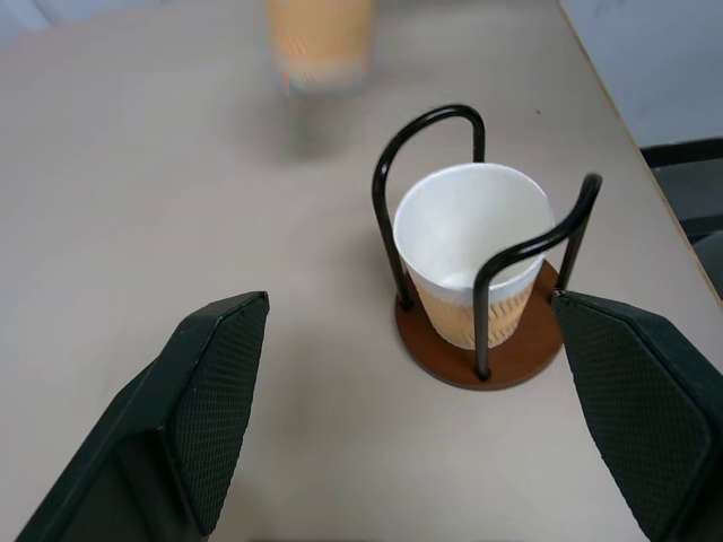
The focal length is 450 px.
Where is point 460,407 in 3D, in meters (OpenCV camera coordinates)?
(0.056, 0.076, 0.252)

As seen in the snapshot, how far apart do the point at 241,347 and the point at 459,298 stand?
0.135 meters

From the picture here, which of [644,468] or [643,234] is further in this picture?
[643,234]

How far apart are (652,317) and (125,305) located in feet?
1.148

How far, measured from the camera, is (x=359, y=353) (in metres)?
0.279

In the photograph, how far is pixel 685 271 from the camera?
273mm

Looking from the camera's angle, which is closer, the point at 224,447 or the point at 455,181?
the point at 224,447

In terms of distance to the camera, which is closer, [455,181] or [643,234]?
[455,181]

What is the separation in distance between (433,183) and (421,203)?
1.2cm

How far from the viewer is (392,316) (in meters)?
0.289

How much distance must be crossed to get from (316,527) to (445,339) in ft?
0.410

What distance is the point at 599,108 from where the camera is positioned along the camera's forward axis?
365mm

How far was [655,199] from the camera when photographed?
0.307 m

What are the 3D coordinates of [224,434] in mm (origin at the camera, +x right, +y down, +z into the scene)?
(-24, 28, 76)

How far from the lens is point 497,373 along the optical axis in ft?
0.825

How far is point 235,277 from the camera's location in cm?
33.1

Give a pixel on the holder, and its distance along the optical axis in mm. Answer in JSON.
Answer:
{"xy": [480, 340], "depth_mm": 220}

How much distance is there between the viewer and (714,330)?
0.249 metres
